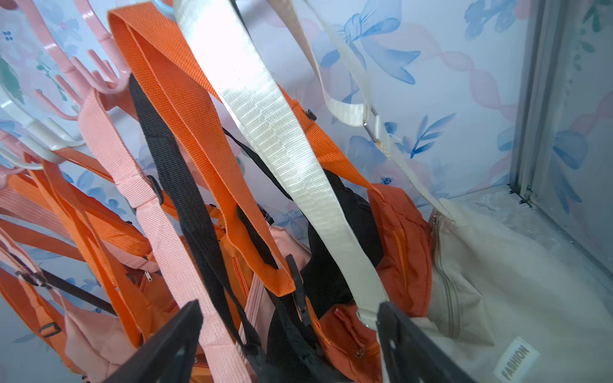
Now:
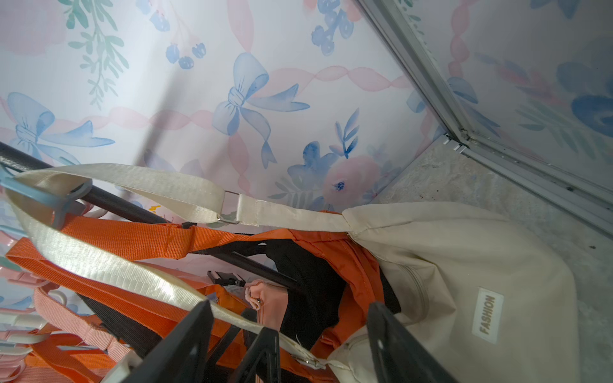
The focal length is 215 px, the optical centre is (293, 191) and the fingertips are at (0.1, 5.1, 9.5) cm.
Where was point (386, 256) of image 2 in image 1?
[444, 263]
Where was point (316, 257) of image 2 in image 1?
[380, 230]
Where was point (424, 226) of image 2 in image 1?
[524, 253]
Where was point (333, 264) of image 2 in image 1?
[406, 244]
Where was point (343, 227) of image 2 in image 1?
[439, 212]
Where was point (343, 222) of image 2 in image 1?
[443, 208]
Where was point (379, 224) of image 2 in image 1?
[482, 229]
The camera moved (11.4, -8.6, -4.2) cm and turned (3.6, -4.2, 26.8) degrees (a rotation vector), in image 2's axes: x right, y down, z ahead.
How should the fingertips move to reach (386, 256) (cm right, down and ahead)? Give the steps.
Same point in image 1: (444, 263)
Lens distortion: small
Corrected for the turn = (444, 263) rotated by (-3.6, 4.2, -26.8) degrees = (492, 197)
Parallax in x = 492 - 386 = 106 px
Pixels from centre = 492 - 293 = 199 px
Depth = (focal length * move right - pixels from centre * move ahead) / parallax = (215 * 11.4 - 199 * (-4.2)) / 106 = (2451 - (-835.8)) / 106 = 3286.8 / 106 = 31.0 cm
Right of the camera: about 13.5 cm
Down from the camera: about 8.7 cm
Offset = (right, down, depth) - fingertips = (13.5, 8.7, 31.0) - (0.1, 5.1, 9.5) = (13.4, 3.6, 21.5) cm
Is that point where the fingertips would close? no
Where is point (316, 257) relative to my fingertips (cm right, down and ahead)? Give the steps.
Same point in image 1: (380, 230)
Lens distortion: small
Corrected for the turn = (380, 230) rotated by (-3.6, 4.2, -26.8) degrees = (411, 196)
Parallax in x = 411 - 316 = 95 px
Pixels from centre = 411 - 293 = 118 px
Depth = (focal length * move right - pixels from centre * move ahead) / parallax = (215 * 11.4 - 118 * (-4.2)) / 95 = (2451 - (-495.6)) / 95 = 2946.6 / 95 = 31.0 cm
Right of the camera: about 3.4 cm
Down from the camera: about 8.9 cm
Offset = (right, down, depth) - fingertips = (3.4, 8.9, 31.0) - (0.1, 5.1, 9.5) = (3.3, 3.8, 21.5) cm
Is that point where the fingertips would close? no
